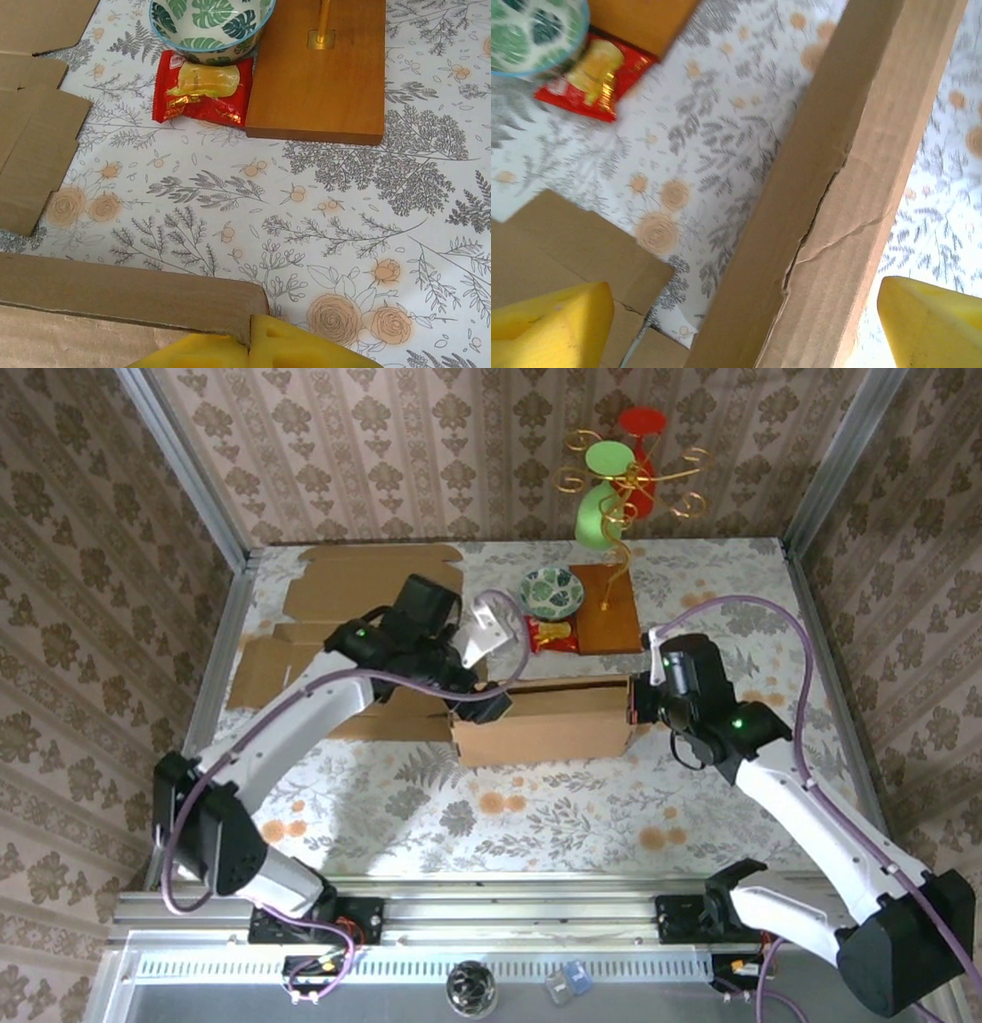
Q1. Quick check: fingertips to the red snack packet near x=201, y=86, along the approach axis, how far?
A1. 27.5cm.

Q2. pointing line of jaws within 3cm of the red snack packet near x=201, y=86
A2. No.

